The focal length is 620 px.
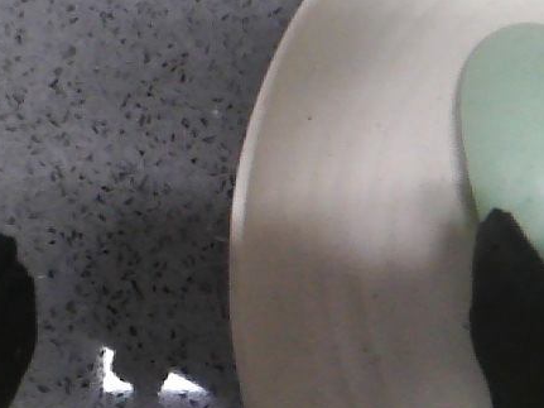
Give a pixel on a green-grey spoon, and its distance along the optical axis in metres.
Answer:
(539, 149), 0.144 metres

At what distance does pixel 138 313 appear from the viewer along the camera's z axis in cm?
16.4

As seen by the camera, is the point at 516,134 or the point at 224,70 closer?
the point at 516,134

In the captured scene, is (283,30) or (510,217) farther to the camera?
(283,30)

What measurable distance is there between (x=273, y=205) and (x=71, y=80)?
2.76 inches

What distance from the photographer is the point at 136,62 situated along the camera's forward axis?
167 millimetres

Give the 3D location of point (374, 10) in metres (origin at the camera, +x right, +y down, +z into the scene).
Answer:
(0.024, -0.046, 0.145)

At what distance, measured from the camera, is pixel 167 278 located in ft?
0.538

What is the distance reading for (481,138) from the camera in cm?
14.9

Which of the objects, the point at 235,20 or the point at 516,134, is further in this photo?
the point at 235,20

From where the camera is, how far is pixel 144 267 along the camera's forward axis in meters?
0.164

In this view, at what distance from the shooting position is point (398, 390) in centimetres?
15.5

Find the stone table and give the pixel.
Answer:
[53, 67]

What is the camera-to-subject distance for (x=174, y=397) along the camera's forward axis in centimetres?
16.3

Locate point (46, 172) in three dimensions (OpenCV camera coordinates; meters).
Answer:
(-0.061, -0.009, 0.167)

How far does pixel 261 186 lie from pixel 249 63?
0.044 metres

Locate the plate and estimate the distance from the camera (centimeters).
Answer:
[369, 258], 15.4 centimeters

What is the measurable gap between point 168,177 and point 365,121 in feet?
0.178

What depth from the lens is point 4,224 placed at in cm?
16.6

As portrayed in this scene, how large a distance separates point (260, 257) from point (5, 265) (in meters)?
0.065
